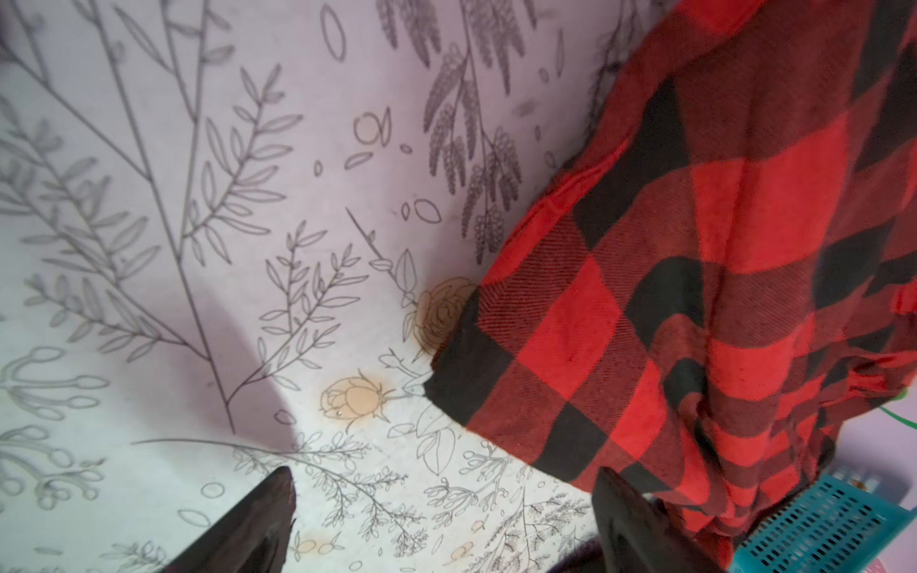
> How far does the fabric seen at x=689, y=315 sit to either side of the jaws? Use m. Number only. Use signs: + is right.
0.097
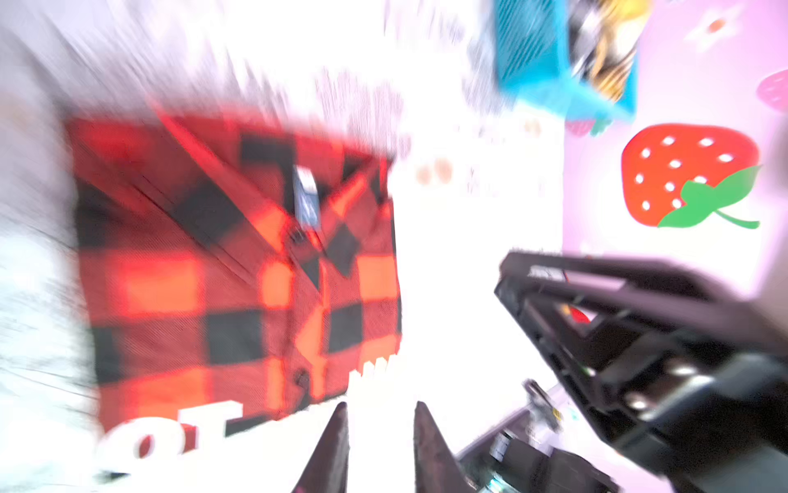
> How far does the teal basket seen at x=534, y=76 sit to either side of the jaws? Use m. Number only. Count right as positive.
0.203
